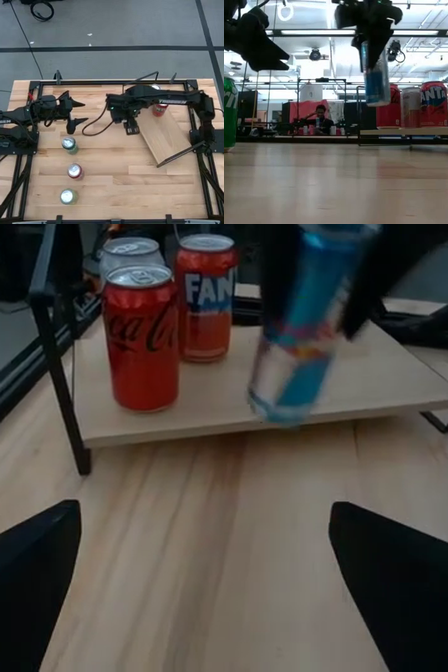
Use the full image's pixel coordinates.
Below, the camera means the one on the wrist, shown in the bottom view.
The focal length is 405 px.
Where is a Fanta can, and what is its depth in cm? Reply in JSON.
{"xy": [206, 292], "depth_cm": 40.7}
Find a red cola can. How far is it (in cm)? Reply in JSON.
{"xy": [143, 336], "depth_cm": 33.4}
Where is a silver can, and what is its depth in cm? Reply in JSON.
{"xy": [131, 249], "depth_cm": 38.3}
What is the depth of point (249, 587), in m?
0.306
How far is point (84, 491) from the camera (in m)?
0.380
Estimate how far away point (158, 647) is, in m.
0.272
